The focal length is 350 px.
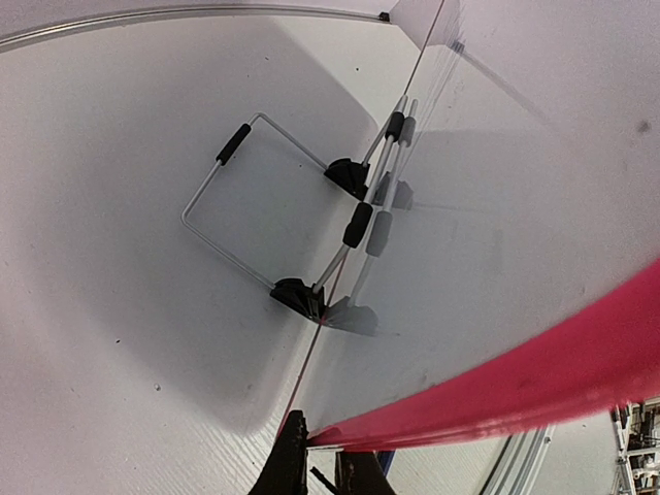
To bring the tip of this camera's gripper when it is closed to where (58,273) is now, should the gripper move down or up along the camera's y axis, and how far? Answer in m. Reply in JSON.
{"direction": "up", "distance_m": 0.028}

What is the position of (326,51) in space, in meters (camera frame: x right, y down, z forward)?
(0.009, -0.301, 0.501)

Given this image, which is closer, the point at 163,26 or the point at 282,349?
the point at 282,349

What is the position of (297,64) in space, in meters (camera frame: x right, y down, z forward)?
(-0.032, -0.246, 0.445)

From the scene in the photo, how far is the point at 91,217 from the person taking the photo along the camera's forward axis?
237 millimetres

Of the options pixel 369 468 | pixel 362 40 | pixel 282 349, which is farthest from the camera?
pixel 362 40

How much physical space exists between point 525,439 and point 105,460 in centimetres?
49.4

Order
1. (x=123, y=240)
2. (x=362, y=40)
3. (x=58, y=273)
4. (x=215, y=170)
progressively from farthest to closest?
1. (x=362, y=40)
2. (x=215, y=170)
3. (x=123, y=240)
4. (x=58, y=273)

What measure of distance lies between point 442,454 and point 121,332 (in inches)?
13.15

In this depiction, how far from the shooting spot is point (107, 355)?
0.680ft

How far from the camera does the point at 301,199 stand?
35.3 cm

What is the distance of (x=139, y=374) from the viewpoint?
0.21 metres

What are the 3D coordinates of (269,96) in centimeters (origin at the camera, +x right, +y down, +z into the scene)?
(-6.1, -17.2, 39.1)

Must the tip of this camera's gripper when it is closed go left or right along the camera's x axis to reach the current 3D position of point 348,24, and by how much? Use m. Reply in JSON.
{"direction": "right", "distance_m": 0.052}

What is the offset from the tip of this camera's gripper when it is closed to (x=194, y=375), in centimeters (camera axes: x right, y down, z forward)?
(-9.3, 4.7, 14.1)

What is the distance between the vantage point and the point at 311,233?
0.34 m

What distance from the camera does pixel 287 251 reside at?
32.0 cm

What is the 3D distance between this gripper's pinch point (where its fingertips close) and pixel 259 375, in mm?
182

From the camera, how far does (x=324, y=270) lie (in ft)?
1.09

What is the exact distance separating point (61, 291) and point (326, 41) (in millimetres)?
517

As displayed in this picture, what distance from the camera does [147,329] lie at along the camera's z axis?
23.0 centimetres

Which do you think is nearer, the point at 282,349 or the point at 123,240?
the point at 123,240

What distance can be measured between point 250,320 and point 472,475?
32.1 cm

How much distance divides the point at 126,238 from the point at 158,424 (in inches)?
5.59

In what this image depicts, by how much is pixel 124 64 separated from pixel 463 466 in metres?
0.58

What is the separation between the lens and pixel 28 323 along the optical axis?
0.600 ft

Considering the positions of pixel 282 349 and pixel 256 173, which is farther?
pixel 256 173
